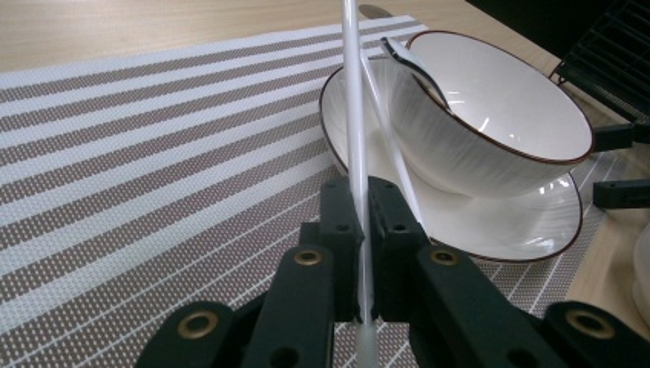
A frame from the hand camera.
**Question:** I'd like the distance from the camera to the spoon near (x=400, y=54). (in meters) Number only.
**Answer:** 0.139

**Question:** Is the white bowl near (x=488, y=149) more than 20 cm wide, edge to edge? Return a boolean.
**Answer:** false

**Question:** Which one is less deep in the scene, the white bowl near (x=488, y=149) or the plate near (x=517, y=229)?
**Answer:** white bowl

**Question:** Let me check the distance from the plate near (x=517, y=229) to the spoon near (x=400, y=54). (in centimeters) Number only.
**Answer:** 14.2

